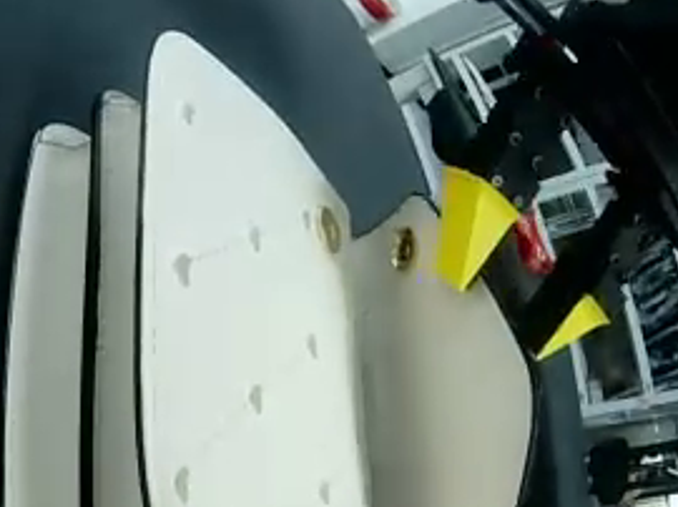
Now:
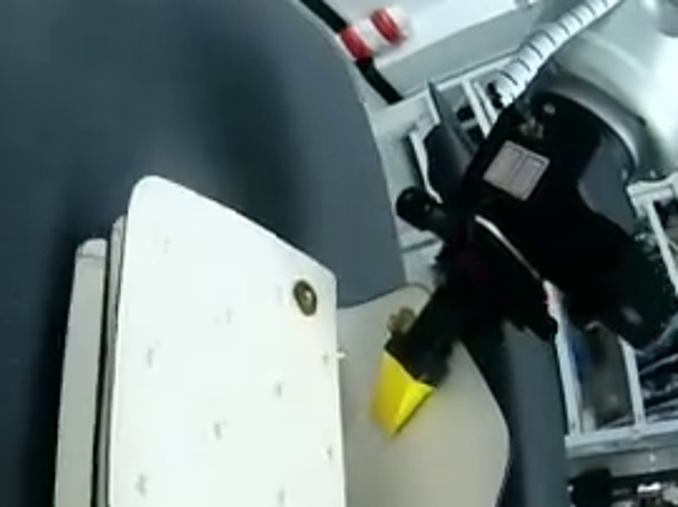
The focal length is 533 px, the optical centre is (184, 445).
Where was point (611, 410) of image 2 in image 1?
[615, 382]
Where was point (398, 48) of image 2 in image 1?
[386, 25]
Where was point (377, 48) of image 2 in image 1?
[366, 26]
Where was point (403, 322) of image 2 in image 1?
moved
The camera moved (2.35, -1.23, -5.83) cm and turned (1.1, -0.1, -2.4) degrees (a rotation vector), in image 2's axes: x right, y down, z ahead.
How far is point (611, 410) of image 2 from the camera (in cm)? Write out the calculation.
Same point in image 1: (615, 382)
Lens distortion: too large to triangulate
Estimated depth ≈ 204.9 cm
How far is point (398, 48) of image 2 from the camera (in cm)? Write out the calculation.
Same point in image 1: (386, 25)
Lens distortion: too large to triangulate
Estimated depth ≈ 257.9 cm
